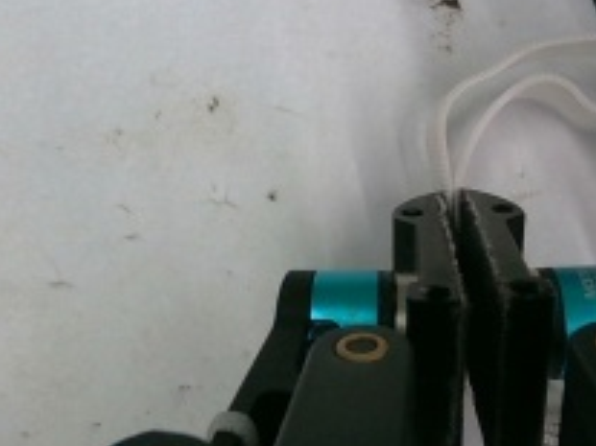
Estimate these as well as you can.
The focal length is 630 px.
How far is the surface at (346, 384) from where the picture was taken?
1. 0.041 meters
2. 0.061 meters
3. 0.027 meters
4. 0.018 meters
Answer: 2
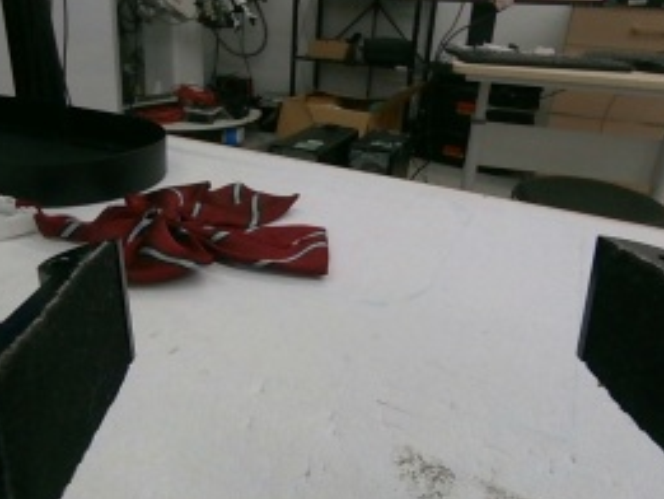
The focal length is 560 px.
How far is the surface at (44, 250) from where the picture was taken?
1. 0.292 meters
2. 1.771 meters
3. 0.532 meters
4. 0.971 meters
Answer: 1
